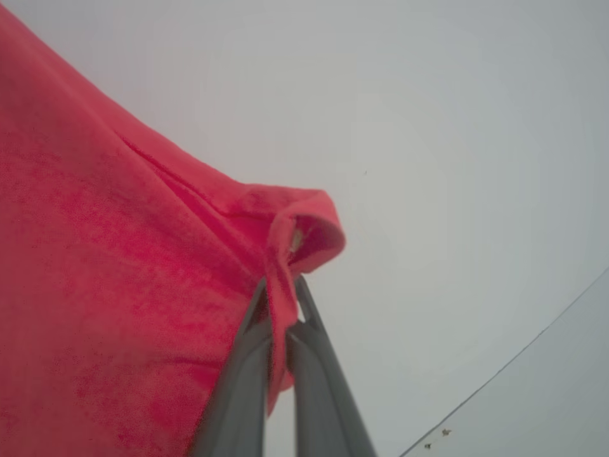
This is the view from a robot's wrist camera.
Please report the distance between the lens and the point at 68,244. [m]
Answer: 0.175 meters.
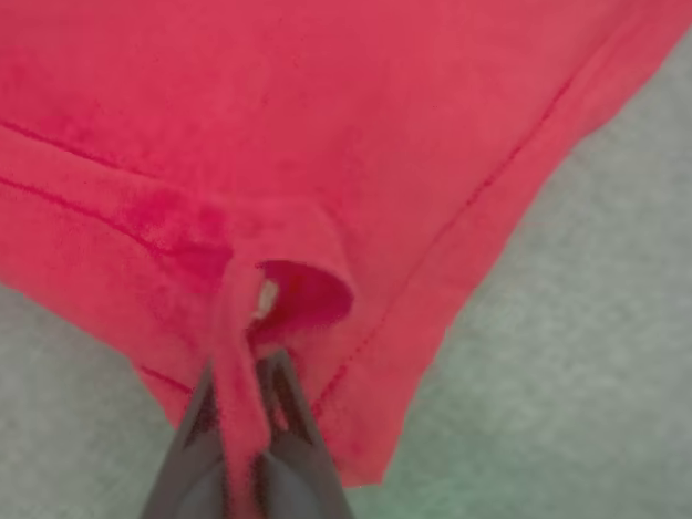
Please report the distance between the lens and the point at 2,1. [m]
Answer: 0.124 meters.
